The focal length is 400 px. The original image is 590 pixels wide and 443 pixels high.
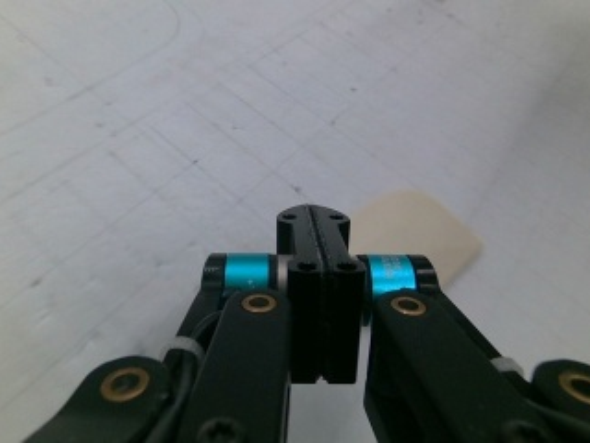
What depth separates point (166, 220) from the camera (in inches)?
5.41

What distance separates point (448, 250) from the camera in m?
0.158

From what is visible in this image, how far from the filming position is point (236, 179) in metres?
0.153

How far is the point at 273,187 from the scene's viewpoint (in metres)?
0.155

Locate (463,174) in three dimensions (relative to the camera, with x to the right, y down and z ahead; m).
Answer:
(0.075, -0.021, 0.183)

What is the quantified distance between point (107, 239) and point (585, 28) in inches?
13.37

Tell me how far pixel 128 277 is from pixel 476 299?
0.122 metres

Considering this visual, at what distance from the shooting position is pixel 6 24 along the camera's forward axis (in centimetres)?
16.9

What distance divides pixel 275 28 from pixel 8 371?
0.625 feet

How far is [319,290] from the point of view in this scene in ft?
0.232

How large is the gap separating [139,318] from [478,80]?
0.694 ft

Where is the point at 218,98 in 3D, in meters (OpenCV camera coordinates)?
(-0.034, -0.054, 0.174)

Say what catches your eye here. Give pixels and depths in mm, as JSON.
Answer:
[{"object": "blade", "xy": [419, 242], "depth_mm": 157}]

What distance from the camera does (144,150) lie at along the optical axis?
0.151m

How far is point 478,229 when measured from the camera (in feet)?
0.550

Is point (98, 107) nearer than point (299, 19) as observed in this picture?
Yes

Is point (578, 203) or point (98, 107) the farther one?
point (578, 203)

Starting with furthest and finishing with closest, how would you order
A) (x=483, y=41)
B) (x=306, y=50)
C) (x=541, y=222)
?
(x=483, y=41), (x=306, y=50), (x=541, y=222)
